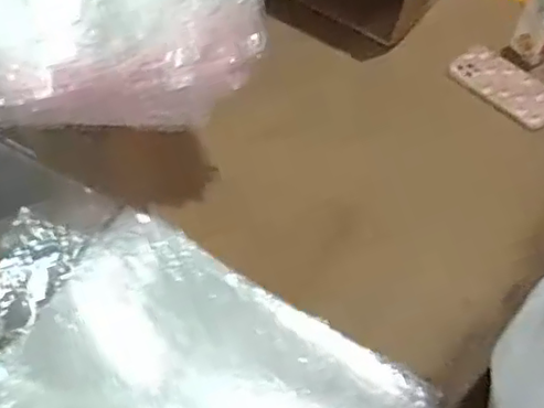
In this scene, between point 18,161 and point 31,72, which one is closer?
point 31,72

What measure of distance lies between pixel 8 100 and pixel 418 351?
0.69 meters

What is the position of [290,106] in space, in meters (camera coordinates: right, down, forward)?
(0.031, -0.154, 1.079)

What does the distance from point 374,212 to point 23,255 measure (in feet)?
1.75

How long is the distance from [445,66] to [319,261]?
0.37 meters

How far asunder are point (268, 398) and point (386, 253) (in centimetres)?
43.8

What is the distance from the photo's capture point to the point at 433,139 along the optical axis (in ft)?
3.24

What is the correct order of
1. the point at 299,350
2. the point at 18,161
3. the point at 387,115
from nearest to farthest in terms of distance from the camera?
the point at 299,350
the point at 18,161
the point at 387,115

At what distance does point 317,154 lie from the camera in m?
1.08

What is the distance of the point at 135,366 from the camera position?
0.69 metres

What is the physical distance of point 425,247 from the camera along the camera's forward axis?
1024mm

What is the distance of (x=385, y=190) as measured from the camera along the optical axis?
1045mm

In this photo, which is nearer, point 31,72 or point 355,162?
point 31,72

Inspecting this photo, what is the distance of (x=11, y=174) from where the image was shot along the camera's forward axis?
35.33 inches

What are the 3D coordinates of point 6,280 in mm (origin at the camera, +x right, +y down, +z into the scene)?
(-288, 84, 741)

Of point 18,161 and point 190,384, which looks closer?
point 190,384

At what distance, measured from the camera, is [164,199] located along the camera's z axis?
3.044 feet

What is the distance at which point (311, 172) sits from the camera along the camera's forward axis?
1.09m

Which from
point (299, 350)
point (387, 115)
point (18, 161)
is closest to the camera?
point (299, 350)

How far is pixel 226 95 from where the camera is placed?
109.3 cm

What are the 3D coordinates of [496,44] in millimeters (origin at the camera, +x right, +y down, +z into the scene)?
(335, -237, 1005)

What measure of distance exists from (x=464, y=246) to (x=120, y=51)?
0.56 m

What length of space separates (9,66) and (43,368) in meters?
0.31
